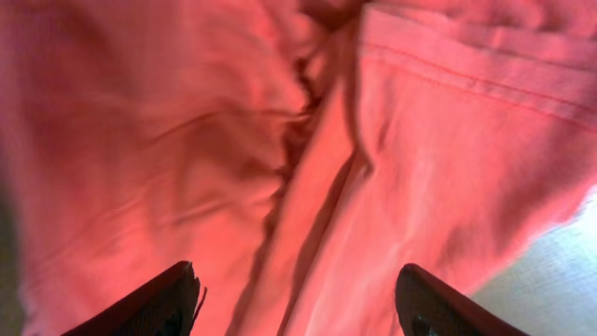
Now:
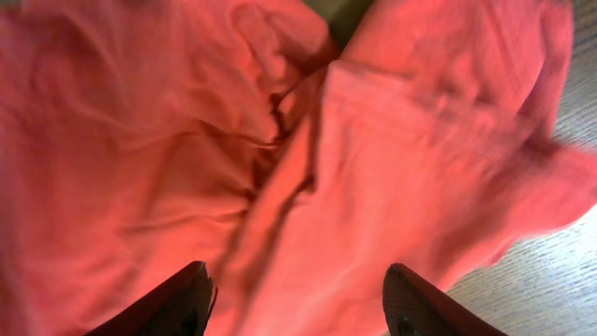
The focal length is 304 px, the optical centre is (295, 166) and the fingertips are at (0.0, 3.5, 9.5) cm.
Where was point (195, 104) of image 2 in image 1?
[213, 80]
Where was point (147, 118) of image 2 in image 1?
[164, 98]
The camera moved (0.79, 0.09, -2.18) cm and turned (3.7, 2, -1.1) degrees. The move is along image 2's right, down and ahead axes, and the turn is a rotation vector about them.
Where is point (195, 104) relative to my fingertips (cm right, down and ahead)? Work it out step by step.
Same point in image 1: (213, 80)
Lens distortion: small
Without the rotation = (213, 80) rotated by (-3.7, -2, 1.1) degrees = (204, 98)
Parallax in x = 204 − 195 = 9 px, too small to triangulate
Depth ≈ 20.3 cm
Right of the camera = (x − centre x) × depth / focal length = (195 − 295) × 20.3 / 304 = -6.7 cm
Down from the camera = (y − centre y) × depth / focal length = (104 − 166) × 20.3 / 304 = -4.1 cm
From the fingertips = (right, down, depth) − fingertips = (-6.7, -4.1, 20.3) − (0.0, 3.5, 9.5) = (-6.7, -7.6, 10.8) cm
Between the fingers? no
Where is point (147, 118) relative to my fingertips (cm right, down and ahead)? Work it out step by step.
Same point in image 1: (164, 98)
Lens distortion: small
Without the rotation = (164, 98) rotated by (-3.7, -2, 1.1) degrees = (154, 115)
Parallax in x = 154 − 147 = 7 px, too small to triangulate
Depth ≈ 20.5 cm
Right of the camera = (x − centre x) × depth / focal length = (147 − 295) × 20.5 / 304 = -10.0 cm
Down from the camera = (y − centre y) × depth / focal length = (118 − 166) × 20.5 / 304 = -3.2 cm
From the fingertips = (right, down, depth) − fingertips = (-10.0, -3.2, 20.5) − (0.0, 3.5, 9.5) = (-10.0, -6.7, 11.0) cm
Between the fingers? no
